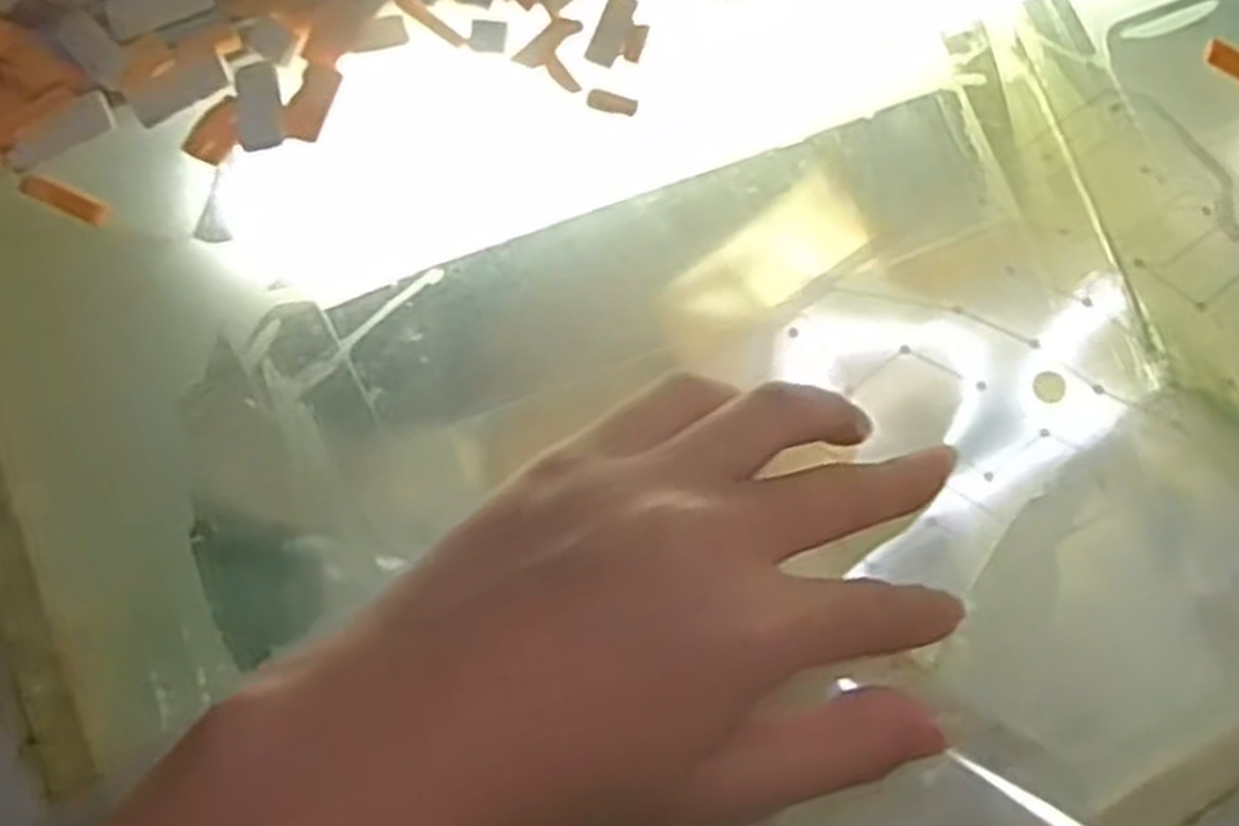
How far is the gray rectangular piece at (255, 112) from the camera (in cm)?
31.4
